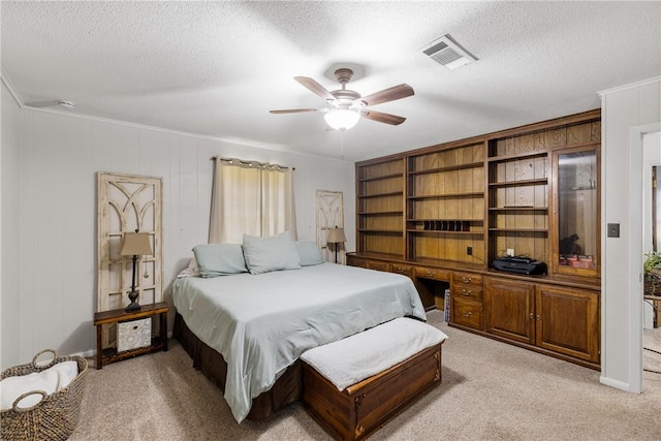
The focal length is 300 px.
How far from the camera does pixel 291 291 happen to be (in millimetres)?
2672

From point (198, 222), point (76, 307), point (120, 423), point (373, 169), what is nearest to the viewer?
point (120, 423)

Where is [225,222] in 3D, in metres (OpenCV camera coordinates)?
(-1.37, 0.03, 3.96)

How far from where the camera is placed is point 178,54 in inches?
75.8

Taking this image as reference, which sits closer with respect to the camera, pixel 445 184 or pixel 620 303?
pixel 620 303

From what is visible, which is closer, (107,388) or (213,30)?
(213,30)

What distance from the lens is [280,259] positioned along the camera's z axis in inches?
146

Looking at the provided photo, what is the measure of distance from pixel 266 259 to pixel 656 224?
4833 millimetres

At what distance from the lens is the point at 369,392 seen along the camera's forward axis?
1908 mm

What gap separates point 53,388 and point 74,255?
4.83ft

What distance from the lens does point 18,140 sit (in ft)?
8.86

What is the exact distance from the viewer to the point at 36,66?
2.09 m

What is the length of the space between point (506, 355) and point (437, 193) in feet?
7.55

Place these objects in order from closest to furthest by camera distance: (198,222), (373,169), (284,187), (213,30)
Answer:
1. (213,30)
2. (198,222)
3. (284,187)
4. (373,169)

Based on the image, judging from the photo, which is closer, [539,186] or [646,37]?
[646,37]

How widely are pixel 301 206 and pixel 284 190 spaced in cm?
42

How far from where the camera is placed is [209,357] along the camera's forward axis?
2533 millimetres

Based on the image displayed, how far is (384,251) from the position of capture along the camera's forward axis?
5336 millimetres

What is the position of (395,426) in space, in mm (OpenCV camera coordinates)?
(429, 1366, 2012)

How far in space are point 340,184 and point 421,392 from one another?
12.1 ft

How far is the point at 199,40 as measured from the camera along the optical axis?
178cm

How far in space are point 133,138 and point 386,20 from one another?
3.06 meters

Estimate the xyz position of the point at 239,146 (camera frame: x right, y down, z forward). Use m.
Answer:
(-1.26, -1.02, 4.16)
